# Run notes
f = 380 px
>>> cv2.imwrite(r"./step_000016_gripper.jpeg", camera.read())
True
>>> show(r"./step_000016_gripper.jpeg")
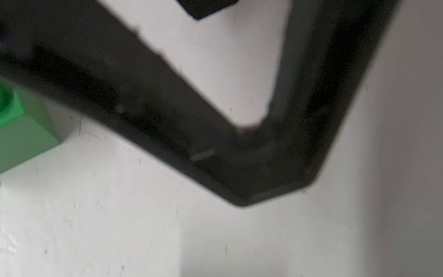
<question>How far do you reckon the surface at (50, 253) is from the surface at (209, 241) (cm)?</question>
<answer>5.7 centimetres</answer>
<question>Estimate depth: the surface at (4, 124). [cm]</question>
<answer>9.4 centimetres</answer>
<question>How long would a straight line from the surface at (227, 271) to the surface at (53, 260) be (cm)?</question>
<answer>6.3 centimetres</answer>
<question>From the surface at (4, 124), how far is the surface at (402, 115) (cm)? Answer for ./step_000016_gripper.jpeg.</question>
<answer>13.6 centimetres</answer>
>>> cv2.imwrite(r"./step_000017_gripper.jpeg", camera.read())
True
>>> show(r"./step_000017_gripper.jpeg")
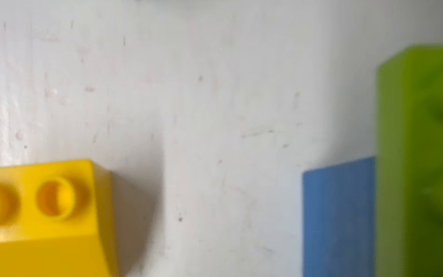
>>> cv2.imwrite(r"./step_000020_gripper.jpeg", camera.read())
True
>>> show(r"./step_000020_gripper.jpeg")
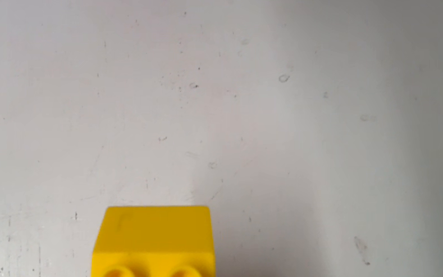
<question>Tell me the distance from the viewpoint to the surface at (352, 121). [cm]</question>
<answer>21.4 centimetres</answer>
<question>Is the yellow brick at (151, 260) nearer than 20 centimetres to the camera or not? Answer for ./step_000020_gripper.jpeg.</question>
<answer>Yep</answer>
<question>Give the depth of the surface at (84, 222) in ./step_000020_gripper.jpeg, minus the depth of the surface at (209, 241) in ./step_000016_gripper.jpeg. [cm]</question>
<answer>4.3 centimetres</answer>
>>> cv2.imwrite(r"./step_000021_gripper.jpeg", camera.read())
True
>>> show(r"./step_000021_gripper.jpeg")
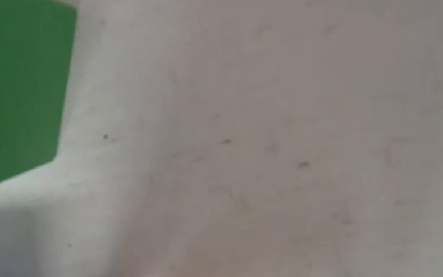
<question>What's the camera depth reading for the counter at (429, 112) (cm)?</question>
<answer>7.9 centimetres</answer>
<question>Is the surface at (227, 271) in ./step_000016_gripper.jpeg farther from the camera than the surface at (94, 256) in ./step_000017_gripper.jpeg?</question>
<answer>Yep</answer>
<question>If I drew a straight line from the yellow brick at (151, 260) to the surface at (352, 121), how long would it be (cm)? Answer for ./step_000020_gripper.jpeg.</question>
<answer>15.3 centimetres</answer>
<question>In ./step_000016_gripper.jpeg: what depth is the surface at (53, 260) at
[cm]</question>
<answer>12.2 centimetres</answer>
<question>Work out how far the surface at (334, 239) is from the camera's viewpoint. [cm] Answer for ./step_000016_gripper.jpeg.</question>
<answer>14.2 centimetres</answer>
